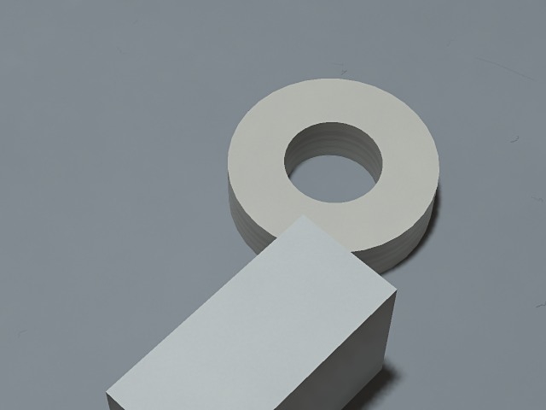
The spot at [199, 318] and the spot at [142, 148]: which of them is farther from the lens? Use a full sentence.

Of the spot at [199, 318] and the spot at [142, 148], the camera is farther from the spot at [142, 148].

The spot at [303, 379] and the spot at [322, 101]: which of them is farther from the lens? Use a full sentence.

Of the spot at [303, 379] and the spot at [322, 101], the camera is farther from the spot at [322, 101].

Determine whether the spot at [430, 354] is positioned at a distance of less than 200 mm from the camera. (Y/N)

N.

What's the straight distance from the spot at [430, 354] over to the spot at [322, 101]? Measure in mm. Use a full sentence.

In the real scene, the spot at [430, 354] and the spot at [322, 101] are separated by 92 mm, point to point.

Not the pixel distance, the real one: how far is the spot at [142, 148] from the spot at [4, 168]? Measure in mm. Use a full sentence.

The direct distance between the spot at [142, 148] and the spot at [4, 168] works out to 47 mm.

